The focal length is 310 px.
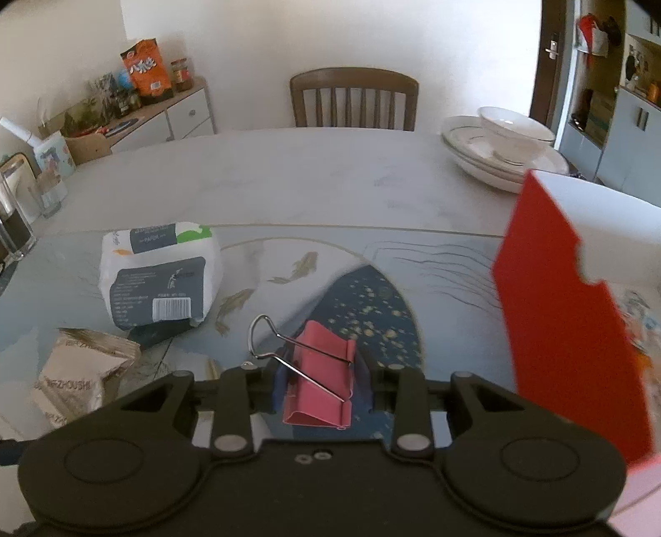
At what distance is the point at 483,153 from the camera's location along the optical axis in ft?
1.23

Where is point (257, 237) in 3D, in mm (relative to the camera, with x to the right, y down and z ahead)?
(-75, -33, 315)

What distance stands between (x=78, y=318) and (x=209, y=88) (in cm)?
114.4

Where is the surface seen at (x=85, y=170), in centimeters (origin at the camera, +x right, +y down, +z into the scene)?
(-60.7, -25.5, 56.5)

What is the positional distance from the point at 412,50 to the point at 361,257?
3.293ft

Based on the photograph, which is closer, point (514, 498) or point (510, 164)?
point (514, 498)

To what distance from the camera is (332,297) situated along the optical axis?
254 millimetres

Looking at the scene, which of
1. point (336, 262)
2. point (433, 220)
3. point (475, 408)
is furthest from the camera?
point (433, 220)

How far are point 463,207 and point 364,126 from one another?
2.831 feet

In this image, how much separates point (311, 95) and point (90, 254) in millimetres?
964

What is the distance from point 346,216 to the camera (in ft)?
1.09

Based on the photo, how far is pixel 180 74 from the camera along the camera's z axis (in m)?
0.92

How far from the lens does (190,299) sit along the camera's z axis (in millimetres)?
211

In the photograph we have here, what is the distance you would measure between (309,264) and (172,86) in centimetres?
111.0

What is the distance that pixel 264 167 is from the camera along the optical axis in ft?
1.40

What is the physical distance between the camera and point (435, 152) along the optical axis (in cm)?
44.5

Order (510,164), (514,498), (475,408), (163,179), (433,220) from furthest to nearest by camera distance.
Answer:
(163,179), (510,164), (433,220), (475,408), (514,498)

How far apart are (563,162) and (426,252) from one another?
0.966 ft

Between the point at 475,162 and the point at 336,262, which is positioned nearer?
the point at 336,262

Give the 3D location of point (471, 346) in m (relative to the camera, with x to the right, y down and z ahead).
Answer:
(0.108, 0.058, 0.213)

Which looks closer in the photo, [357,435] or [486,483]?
[486,483]

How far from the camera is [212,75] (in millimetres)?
1002

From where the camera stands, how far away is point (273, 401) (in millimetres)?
97
